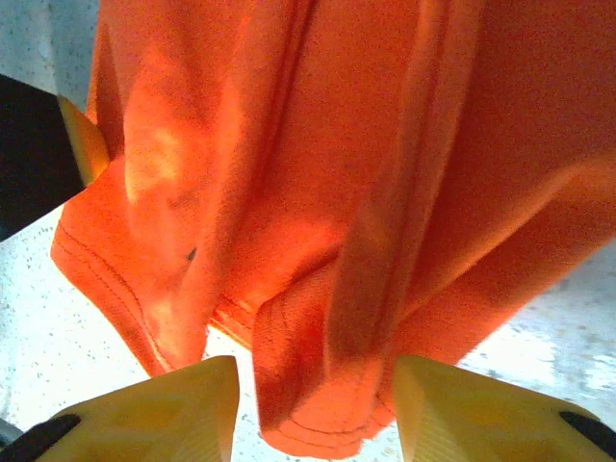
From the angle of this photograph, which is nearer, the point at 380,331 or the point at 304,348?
the point at 380,331

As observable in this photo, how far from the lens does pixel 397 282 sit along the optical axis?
0.341 ft

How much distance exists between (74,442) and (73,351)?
220mm

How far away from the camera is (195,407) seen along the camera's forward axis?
6.6 cm

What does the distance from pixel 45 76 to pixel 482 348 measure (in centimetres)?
23.4

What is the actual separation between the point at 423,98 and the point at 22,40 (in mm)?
209

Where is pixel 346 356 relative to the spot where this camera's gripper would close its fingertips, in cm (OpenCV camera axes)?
(0.9, 0.0, 1.4)

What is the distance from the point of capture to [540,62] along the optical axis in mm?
96

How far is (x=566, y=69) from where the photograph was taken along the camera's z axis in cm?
9.5

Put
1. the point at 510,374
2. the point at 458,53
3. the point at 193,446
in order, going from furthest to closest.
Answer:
the point at 510,374
the point at 458,53
the point at 193,446

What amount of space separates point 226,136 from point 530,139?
0.300 ft

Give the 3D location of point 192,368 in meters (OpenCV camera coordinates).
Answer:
(-0.026, 0.030, 0.084)

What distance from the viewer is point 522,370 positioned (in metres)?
0.121

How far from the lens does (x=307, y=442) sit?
0.122 m

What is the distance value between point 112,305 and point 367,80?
149 mm

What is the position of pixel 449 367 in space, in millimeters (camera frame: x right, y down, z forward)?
(30, 29, 81)

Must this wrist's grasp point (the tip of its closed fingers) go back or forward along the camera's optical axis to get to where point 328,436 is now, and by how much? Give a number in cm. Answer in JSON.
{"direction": "forward", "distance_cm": 2.6}

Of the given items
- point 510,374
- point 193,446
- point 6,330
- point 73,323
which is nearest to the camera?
point 193,446

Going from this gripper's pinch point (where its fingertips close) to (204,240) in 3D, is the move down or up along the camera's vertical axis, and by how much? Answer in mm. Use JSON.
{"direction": "up", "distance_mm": 33}

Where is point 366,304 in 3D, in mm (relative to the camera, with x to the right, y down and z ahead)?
(16, 19, 105)

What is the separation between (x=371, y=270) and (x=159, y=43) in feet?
0.360

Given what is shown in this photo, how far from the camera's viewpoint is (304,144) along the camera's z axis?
131mm

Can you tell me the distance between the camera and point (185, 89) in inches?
5.41

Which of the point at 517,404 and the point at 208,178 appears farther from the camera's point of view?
the point at 208,178

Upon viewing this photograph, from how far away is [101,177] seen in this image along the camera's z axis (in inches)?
6.97

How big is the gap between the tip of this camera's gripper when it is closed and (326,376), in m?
0.019

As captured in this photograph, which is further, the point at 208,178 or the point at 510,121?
the point at 208,178
